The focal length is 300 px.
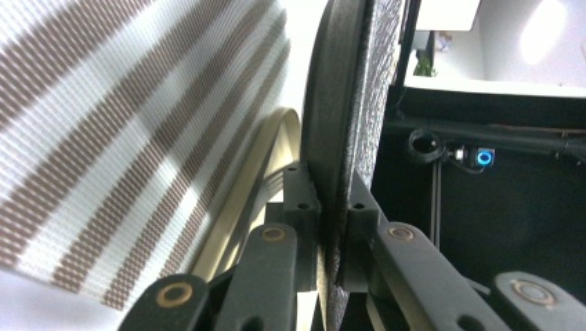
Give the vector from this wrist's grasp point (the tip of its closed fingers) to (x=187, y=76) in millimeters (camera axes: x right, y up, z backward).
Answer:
(-55, 46, -15)

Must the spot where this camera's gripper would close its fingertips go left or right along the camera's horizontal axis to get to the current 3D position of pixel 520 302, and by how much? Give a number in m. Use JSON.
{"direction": "right", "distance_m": 0.028}

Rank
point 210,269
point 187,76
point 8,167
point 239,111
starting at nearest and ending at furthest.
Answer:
point 8,167 → point 187,76 → point 210,269 → point 239,111

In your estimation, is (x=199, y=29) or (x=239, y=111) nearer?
(x=199, y=29)

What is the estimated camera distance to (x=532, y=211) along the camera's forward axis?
1.145 metres

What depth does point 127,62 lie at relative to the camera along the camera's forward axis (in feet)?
0.325

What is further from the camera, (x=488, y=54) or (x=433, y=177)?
(x=488, y=54)

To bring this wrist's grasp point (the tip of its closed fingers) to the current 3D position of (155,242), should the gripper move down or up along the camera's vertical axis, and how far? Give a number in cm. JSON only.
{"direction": "down", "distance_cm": 2.4}

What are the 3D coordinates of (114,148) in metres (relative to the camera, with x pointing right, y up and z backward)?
(-0.059, 0.006, -0.099)

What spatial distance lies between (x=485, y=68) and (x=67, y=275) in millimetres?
4229

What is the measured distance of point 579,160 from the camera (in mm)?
1144

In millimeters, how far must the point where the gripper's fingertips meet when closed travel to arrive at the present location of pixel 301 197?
28

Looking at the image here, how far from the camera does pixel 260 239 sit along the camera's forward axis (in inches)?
2.77

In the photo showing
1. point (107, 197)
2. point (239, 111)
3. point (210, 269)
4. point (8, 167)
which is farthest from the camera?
point (239, 111)

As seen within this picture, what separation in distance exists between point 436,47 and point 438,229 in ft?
10.021

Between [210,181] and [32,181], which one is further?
[210,181]

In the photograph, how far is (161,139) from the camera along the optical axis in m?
0.119

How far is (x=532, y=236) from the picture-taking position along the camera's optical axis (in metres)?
1.125

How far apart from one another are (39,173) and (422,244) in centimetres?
9.7

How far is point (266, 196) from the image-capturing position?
0.224m

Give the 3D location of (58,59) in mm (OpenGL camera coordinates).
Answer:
(-61, 28, -78)

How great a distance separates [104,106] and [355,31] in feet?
0.257

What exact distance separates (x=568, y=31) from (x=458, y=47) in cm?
108.4

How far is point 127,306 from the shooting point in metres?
0.116

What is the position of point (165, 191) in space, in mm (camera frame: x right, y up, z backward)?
(-54, -11, -126)

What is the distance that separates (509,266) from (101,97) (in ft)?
4.625

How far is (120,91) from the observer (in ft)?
0.322
